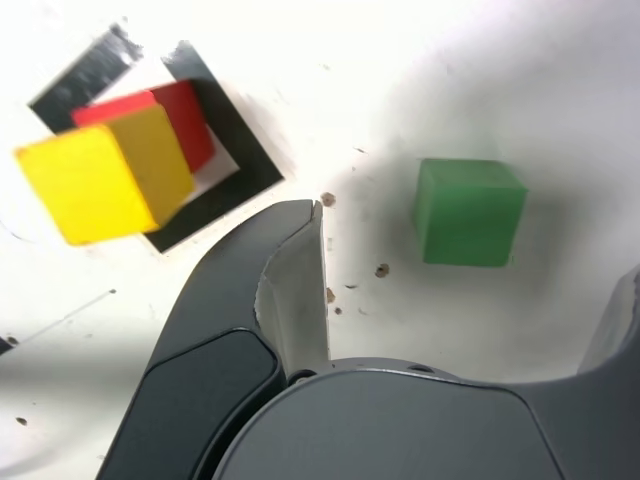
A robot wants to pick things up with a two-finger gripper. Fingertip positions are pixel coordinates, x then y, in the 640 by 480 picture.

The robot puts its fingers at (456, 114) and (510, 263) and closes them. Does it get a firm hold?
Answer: Yes

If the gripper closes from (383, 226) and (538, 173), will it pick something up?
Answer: Yes

